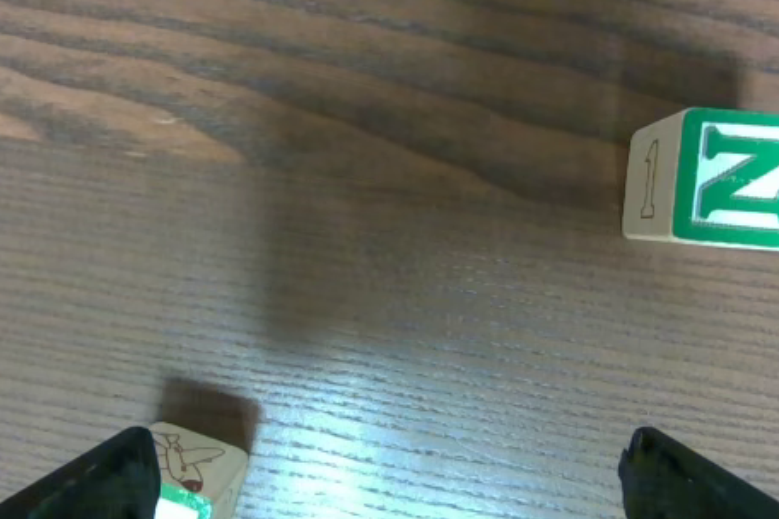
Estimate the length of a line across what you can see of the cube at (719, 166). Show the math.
Actual span ≈ 2.9 cm
Endpoints: (713, 244), (725, 111)
Apparent span = √((725 - 713)² + (244 - 111)²) = 134 px
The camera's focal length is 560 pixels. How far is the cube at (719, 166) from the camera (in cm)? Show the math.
Distance from the camera = focal length × actual span / apparent span = 560 × 2.9 / 134 = 12.1 cm
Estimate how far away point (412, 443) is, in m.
0.159
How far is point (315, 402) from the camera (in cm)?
16.0
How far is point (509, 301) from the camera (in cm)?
15.5
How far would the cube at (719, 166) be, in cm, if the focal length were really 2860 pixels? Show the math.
Distance from the camera = focal length × actual span / apparent span = 2860 × 2.9 / 134 = 61.9 cm
